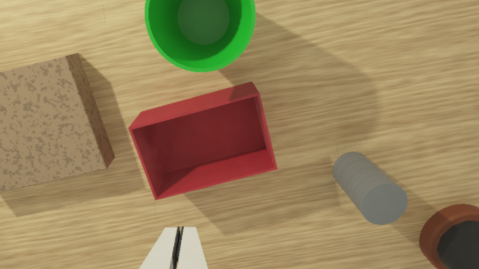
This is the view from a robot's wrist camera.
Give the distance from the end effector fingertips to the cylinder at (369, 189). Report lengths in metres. About 0.215 m.
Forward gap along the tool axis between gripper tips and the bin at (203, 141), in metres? 0.211 m.
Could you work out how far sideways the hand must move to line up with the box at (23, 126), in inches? 6.9 in to the left, roughly.
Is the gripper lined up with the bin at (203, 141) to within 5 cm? yep
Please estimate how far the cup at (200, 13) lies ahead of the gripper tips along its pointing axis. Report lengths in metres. The cup at (200, 13): 0.211 m.
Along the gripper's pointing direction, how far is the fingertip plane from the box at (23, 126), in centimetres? About 17.9 cm along the axis.
